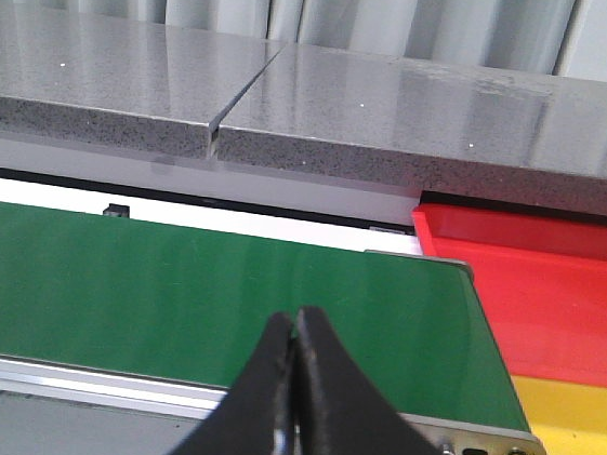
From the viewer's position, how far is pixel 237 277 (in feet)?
1.114

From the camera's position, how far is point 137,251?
1.153 ft

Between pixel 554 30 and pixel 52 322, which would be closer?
pixel 52 322

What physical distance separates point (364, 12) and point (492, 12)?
24.9 cm

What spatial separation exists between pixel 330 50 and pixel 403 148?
56.7 centimetres

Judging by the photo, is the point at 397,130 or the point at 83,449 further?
the point at 397,130

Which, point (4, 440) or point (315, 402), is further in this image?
point (4, 440)

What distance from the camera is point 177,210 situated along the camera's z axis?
0.558 metres

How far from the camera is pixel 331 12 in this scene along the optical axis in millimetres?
1065

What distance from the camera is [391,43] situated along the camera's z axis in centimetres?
108.5

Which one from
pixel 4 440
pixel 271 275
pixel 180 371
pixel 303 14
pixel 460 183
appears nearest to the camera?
pixel 180 371

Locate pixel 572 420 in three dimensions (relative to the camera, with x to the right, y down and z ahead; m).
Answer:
(0.173, 0.124, 0.354)

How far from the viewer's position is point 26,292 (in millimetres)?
300

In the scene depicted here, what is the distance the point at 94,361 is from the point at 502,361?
217 millimetres

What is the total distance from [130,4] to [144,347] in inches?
39.67

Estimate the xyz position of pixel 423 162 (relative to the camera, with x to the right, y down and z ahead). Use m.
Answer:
(0.118, -0.064, 0.524)

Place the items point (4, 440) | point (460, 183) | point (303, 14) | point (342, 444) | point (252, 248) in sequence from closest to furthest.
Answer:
point (342, 444) → point (4, 440) → point (252, 248) → point (460, 183) → point (303, 14)

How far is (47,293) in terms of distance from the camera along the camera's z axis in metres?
0.302

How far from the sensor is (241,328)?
0.976ft

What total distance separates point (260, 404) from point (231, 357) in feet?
0.673

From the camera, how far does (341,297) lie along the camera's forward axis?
334 millimetres

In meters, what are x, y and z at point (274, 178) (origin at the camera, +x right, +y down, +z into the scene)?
(-0.031, -0.051, 0.556)

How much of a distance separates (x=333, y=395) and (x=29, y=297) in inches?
10.55
